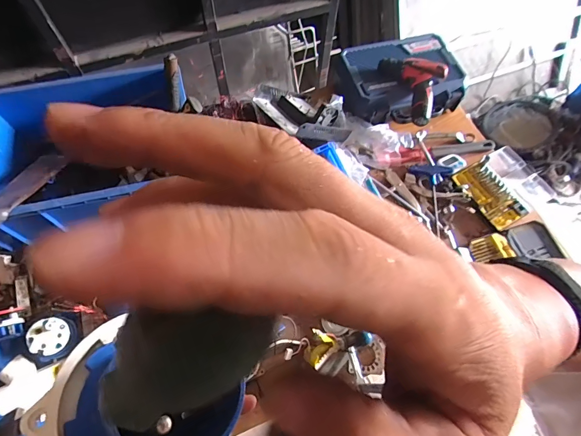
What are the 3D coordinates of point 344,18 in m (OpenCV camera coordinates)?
(0.315, -1.160, 2.013)

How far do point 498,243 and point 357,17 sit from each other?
1.522 m

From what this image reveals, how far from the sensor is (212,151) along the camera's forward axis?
0.080 metres

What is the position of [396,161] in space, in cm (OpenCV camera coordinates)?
(29.7, -15.9, 97.4)

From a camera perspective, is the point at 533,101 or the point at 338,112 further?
the point at 533,101

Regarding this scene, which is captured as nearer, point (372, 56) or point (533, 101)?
point (372, 56)

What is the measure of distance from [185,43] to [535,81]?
2.115 meters

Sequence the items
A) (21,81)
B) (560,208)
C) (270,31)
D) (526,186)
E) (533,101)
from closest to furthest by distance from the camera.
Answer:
(21,81) < (526,186) < (270,31) < (560,208) < (533,101)

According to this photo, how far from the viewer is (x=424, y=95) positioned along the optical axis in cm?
94.5

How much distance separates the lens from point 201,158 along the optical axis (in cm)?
8.0

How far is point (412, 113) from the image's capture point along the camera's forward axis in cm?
97.4

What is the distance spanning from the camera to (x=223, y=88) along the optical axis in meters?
1.130

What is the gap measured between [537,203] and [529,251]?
1311 mm

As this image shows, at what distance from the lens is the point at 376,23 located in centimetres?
173.4

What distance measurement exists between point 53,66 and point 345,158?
0.773 meters

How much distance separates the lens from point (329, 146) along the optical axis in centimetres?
88.5

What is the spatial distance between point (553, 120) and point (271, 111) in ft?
6.735

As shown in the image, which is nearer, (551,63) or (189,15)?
(189,15)

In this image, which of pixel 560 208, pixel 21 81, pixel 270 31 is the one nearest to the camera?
pixel 21 81

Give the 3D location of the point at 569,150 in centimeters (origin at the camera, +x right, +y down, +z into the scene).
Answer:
(158.9, -38.3, 197.8)

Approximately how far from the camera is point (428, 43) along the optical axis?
1073mm

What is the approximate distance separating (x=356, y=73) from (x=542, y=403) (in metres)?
0.927

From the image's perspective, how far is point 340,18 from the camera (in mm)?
2051
